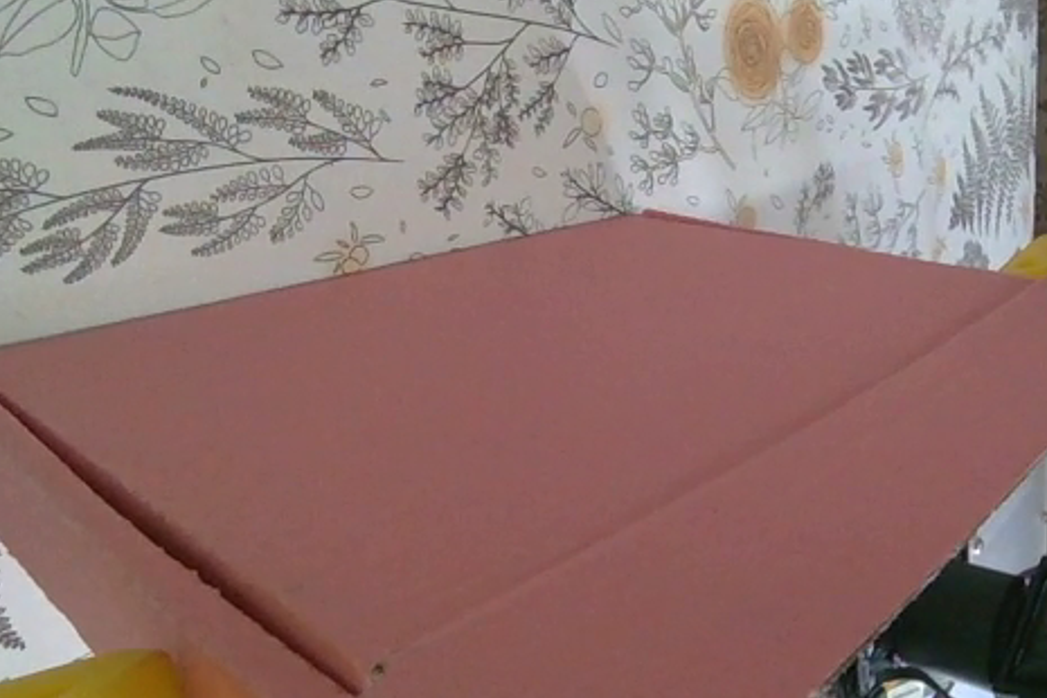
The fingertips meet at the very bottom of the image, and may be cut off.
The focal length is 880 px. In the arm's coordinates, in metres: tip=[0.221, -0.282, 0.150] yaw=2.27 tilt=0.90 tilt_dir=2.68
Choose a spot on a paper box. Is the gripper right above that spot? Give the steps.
Paper box: pixel (496, 534)
Going straight down, the gripper lands at: (123, 476)
Offset right in the picture ≈ 0.000 m
Offset up in the picture ≈ 0.013 m (as if seen from straight overhead; perspective puts the point's pixel below the landing spot)
Picture right, in the arm's axes = (cos(yaw), sin(yaw)) = (cos(2.27), sin(2.27)) = (-0.644, 0.765)
Picture up, in the arm's axes = (-sin(yaw), cos(yaw)) = (-0.765, -0.644)
Move = offset right × picture right + offset up × picture up = 0.000 × (-0.644, 0.765) + 0.013 × (-0.765, -0.644) = (-0.010, -0.008) m
Goal = tip + move = (0.221, -0.282) + (-0.010, -0.008) = (0.211, -0.290) m
Distance to move = √((-0.010)² + (-0.008)²) = 0.013 m
Lined up (within 0.02 m)? 0.013 < 0.02, so yes
